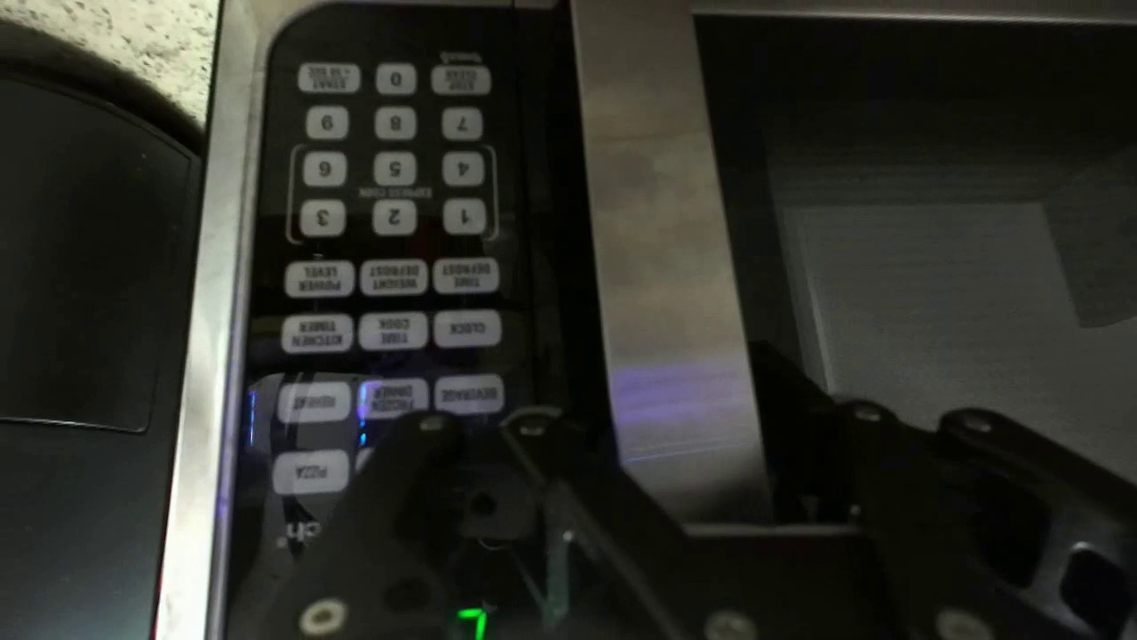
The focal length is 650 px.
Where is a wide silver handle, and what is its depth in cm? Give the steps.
Pixel: (652, 177)
Edges: (596, 271), (730, 250)
Size in pixels = sqrt((730 - 596)^2 + (271 - 250)^2) = 136 px
Actual size: about 3.1 cm
Distance from the camera = focal length * actual size / size in pixels = 650 * 3.1 / 136 = 14.8 cm
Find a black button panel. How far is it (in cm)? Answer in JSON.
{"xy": [395, 241], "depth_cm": 17.5}
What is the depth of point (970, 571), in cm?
7.8
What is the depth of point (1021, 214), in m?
0.22
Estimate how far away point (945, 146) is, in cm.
22.0
